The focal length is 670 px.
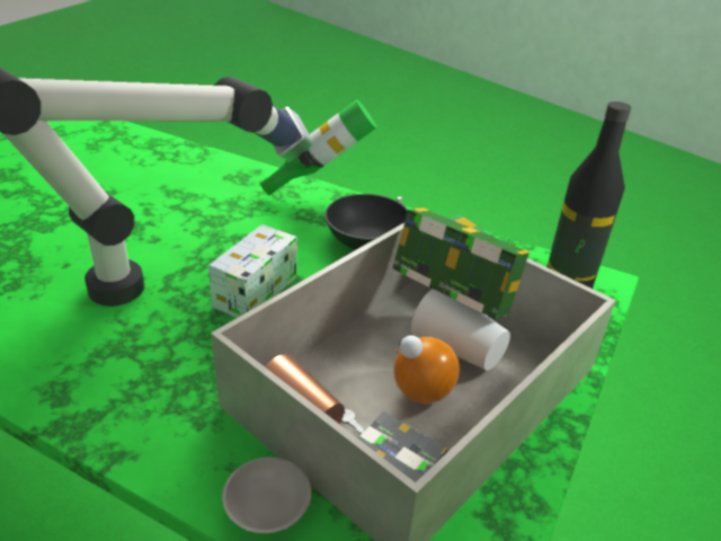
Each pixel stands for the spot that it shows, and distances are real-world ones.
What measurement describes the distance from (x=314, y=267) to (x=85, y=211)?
0.36 meters

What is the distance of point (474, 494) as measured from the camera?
0.75 meters

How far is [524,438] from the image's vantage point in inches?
31.95

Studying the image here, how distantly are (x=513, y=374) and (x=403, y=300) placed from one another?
0.20 metres

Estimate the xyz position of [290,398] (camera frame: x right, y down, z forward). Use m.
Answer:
(-0.073, 0.133, 0.696)

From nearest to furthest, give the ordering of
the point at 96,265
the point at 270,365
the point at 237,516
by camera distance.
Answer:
the point at 237,516 → the point at 270,365 → the point at 96,265

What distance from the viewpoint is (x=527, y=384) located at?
0.72 meters

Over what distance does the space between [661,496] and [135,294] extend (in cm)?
156.1

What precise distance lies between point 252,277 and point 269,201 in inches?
13.35

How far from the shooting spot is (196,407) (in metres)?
0.83

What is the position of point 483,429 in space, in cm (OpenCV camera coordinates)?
(12.3, 15.9, 67.3)

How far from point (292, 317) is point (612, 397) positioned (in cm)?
160.8

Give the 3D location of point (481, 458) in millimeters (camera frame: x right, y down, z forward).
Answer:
(127, 198, 711)

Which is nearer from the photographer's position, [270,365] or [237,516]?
[237,516]

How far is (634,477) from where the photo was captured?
1905 mm

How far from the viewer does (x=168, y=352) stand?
2.967ft

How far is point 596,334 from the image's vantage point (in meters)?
0.85

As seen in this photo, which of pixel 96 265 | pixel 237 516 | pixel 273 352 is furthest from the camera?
pixel 96 265

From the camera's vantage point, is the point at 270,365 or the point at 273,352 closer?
the point at 270,365

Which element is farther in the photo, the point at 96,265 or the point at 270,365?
the point at 96,265

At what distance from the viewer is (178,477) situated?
2.440 ft

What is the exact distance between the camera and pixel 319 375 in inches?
34.63

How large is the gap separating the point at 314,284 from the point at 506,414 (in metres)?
0.29
